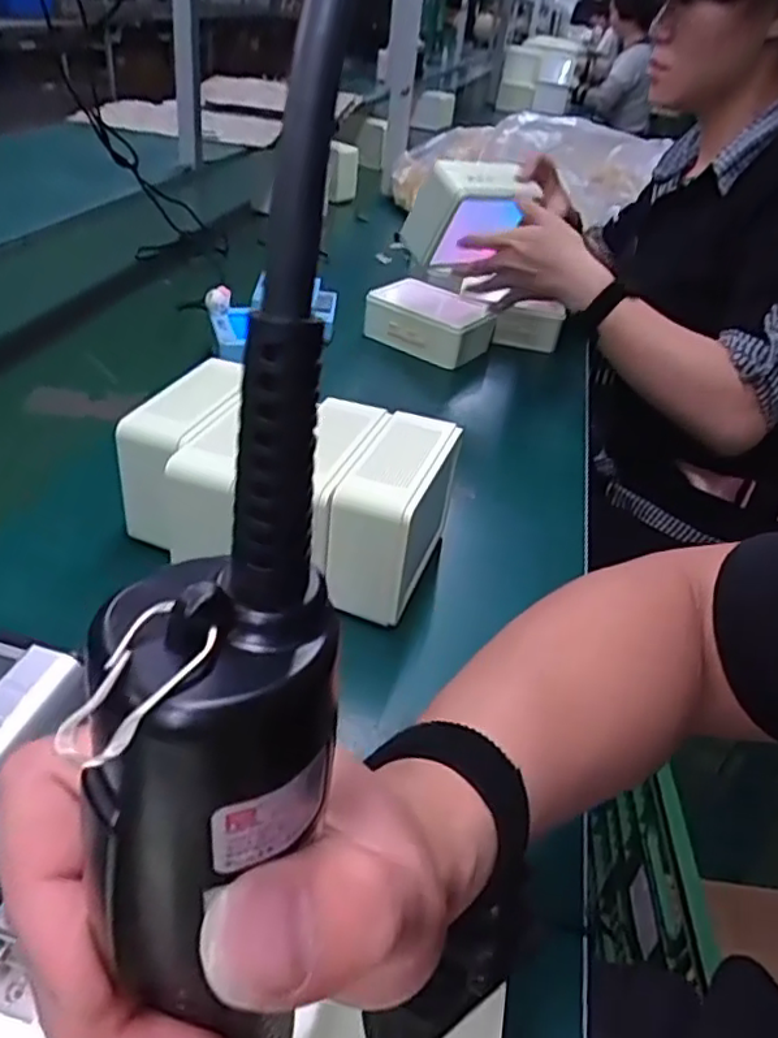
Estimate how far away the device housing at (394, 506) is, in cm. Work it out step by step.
Edge pixels: (411, 414), (364, 620)
Actual size ≈ 15.4 cm
Size in pixels = √((411 - 364)² + (620 - 414)²) = 211 px
Focal length ≈ 740 px
Distance = focal length × actual size / size in pixels = 740 × 15.4 / 211 = 54.0 cm
